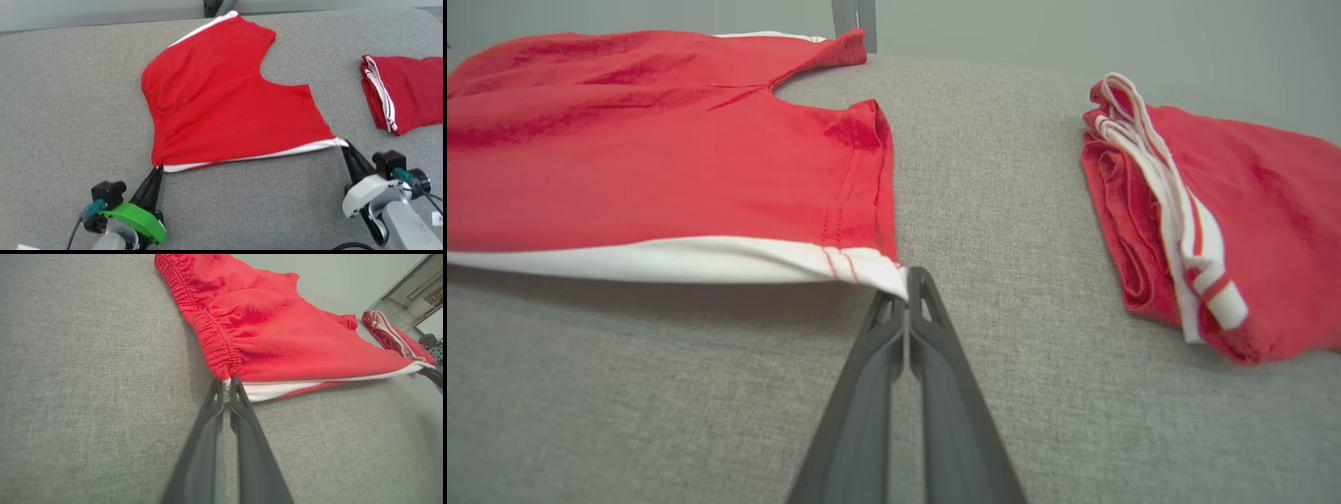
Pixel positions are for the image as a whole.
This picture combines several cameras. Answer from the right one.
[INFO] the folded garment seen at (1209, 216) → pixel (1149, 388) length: 2.8 inches
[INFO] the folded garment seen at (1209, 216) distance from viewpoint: 5.1 inches
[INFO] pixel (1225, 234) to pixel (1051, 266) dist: 2.6 inches
